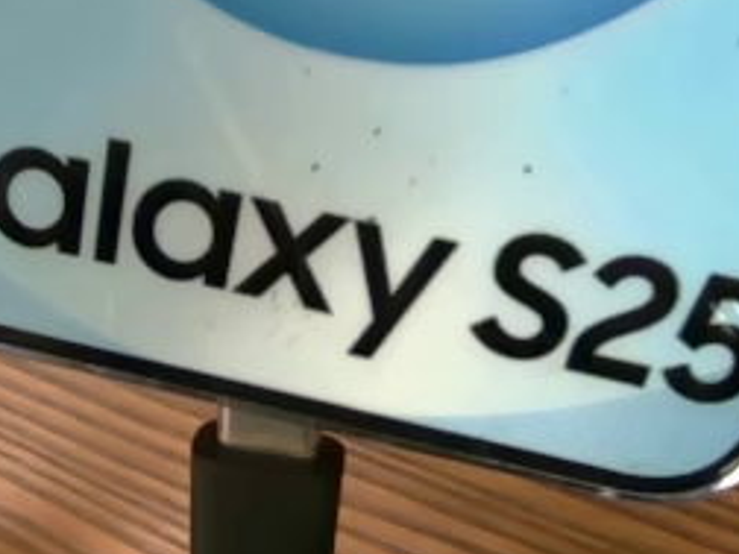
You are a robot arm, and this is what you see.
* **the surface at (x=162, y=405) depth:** 28.8 centimetres
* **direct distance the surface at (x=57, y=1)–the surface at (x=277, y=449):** 4.0 centimetres
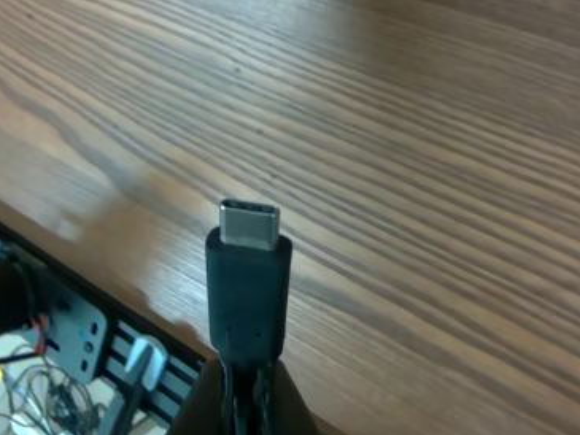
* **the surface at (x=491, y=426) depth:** 30.8 centimetres
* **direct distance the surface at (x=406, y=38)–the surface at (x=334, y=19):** 4.5 centimetres
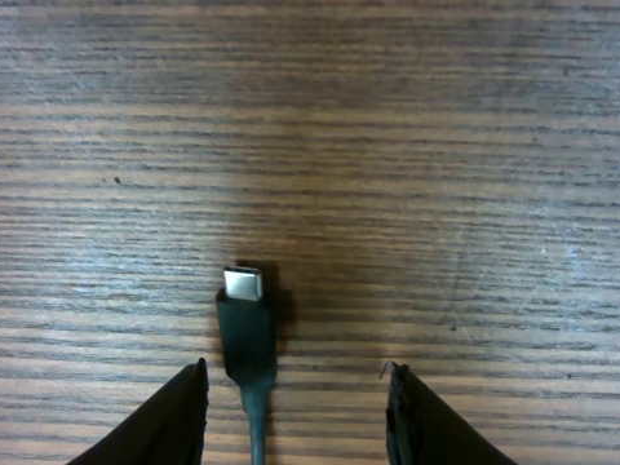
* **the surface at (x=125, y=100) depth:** 7.4 centimetres
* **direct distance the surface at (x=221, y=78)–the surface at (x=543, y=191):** 6.3 centimetres
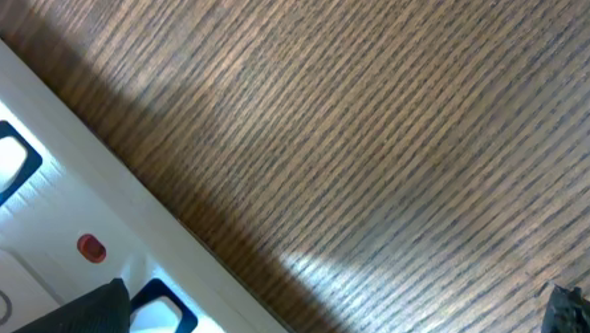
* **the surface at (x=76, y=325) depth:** 8.1 centimetres
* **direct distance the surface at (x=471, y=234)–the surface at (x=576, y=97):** 3.9 centimetres
